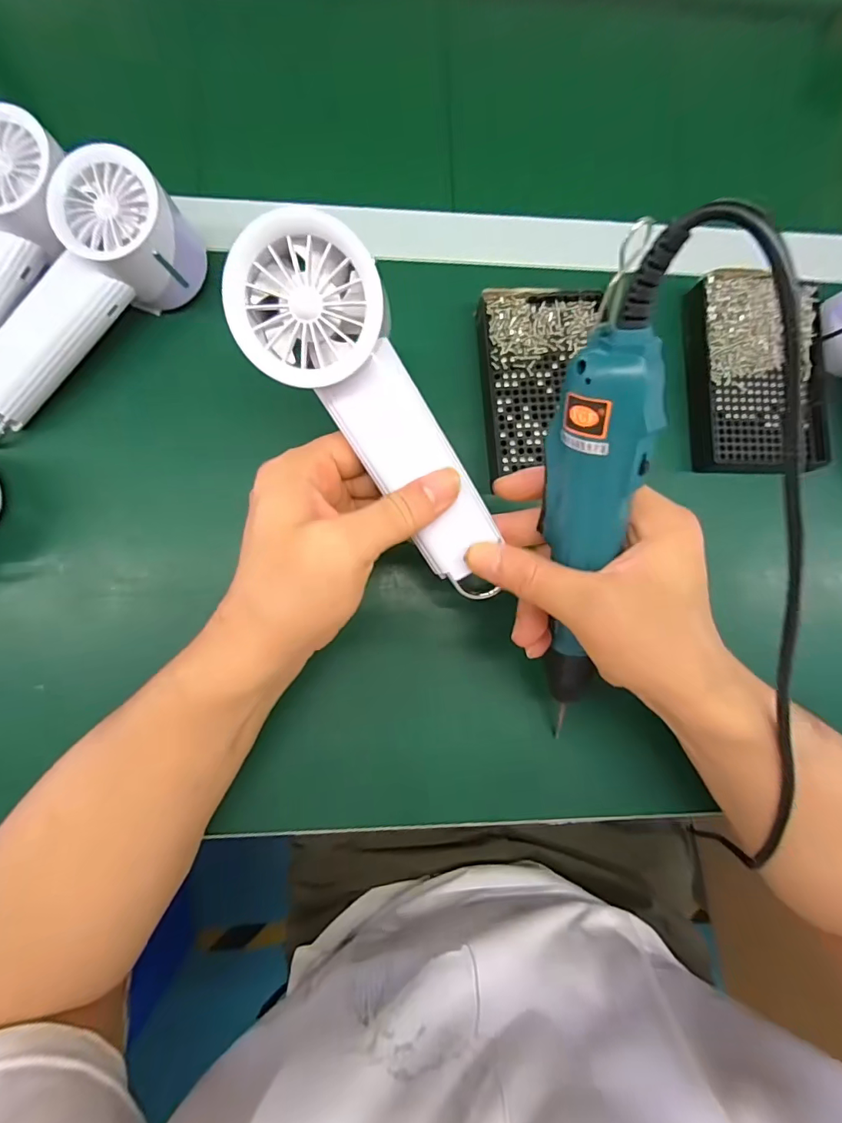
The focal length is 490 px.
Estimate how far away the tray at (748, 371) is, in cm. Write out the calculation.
Edge pixels: (756, 270), (756, 473)
Physical size across the view: about 14.5 cm
Apparent size = 473 - 270 = 203 px
Depth = focal length * physical size / apparent size = 490 * 14.5 / 203 = 35.0 cm
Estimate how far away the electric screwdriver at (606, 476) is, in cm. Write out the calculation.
Edge pixels: (647, 223), (555, 730)
Physical size across the view: about 24.7 cm
Apparent size = sqrt((647 - 555)^2 + (730 - 223)^2) = 515 px
Depth = focal length * physical size / apparent size = 490 * 24.7 / 515 = 23.5 cm
